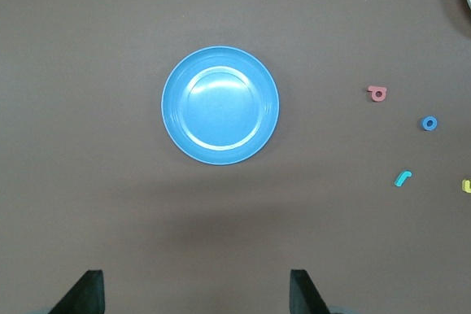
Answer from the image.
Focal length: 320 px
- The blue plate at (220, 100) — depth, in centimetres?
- Approx. 54.5 centimetres.
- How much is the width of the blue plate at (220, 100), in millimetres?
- Approx. 196 millimetres.
